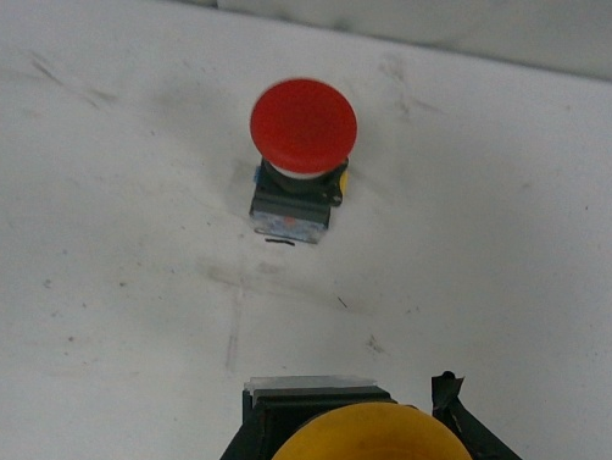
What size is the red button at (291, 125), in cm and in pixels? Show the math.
Physical size ≈ 3.9 cm
Opposite edges: (250, 125), (356, 125)
Apparent size = 356 - 250 = 106 px
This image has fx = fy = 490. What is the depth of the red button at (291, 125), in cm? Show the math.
Distance from the camera = focal length × physical size / apparent size = 490 × 3.9 / 106 = 18.0 cm
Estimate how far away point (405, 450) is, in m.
0.072
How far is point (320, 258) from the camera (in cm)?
24.1
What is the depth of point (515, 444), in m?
0.223
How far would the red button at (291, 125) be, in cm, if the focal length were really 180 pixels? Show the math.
Distance from the camera = focal length × physical size / apparent size = 180 × 3.9 / 106 = 6.6 cm
